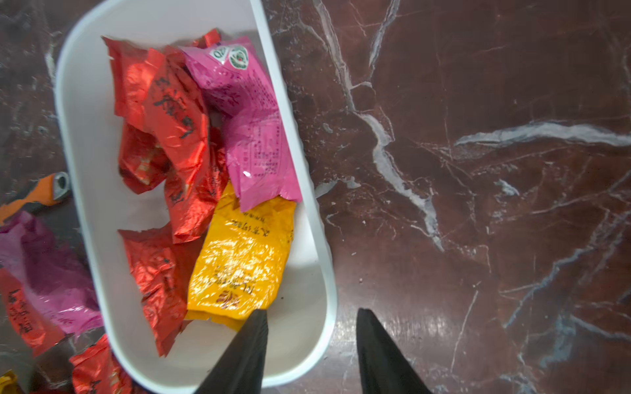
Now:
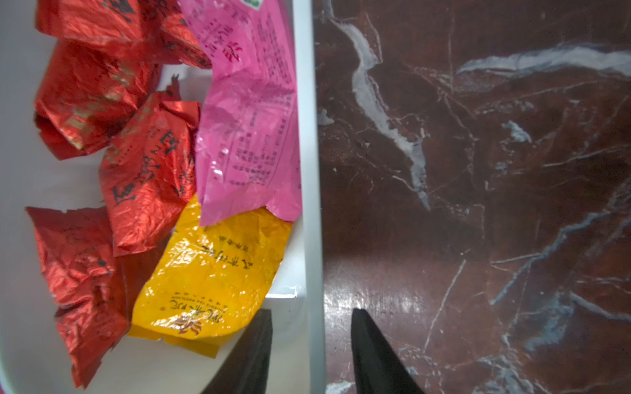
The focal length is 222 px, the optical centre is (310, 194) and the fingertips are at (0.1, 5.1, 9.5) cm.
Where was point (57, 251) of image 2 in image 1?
[138, 254]
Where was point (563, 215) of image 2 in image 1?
[554, 252]
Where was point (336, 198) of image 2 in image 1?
[366, 244]
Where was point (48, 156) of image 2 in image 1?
[128, 195]
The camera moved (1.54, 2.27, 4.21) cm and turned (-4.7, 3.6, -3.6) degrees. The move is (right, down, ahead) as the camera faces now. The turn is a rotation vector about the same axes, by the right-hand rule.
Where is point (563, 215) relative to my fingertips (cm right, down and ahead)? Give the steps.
In image 1: (554, 252)
Lens distortion: small
Corrected for the turn = (554, 252) rotated by (4.7, -3.6, 3.6) degrees = (518, 243)
Shift in x = 518 - 563 = -45 px
Pixels from centre = 518 - 310 = 208 px
Depth = (focal length × move right - pixels from centre × move ahead) / shift = (222 × 1.54 - 208 × 4.21) / (-45) = (341.88 - 875.68) / (-45) = -533.8 / (-45) = 11.9 cm
Right of the camera = (x - centre x) × depth / focal length = (563 - 310) × 11.9 / 222 = 13.6 cm
Down from the camera = (y - centre y) × depth / focal length = (215 - 194) × 11.9 / 222 = 1.1 cm
From the fingertips = (right, down, depth) - fingertips = (13.6, 1.1, 11.9) - (0.1, 5.1, 9.5) = (13.5, -4.0, 2.4) cm
Is that point where the fingertips would close? no
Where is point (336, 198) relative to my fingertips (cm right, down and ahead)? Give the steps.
In image 1: (366, 244)
Lens distortion: small, but non-square pixels can throw off triangulation
Depth by eye ≈ 14.0 cm
Right of the camera = (x - centre x) × depth / focal length = (336 - 310) × 14.0 / 222 = 1.6 cm
Down from the camera = (y - centre y) × depth / focal length = (198 - 194) × 14.0 / 222 = 0.3 cm
From the fingertips = (right, down, depth) - fingertips = (1.6, 0.3, 14.0) - (0.1, 5.1, 9.5) = (1.5, -4.8, 4.5) cm
Is that point where the fingertips would close? no
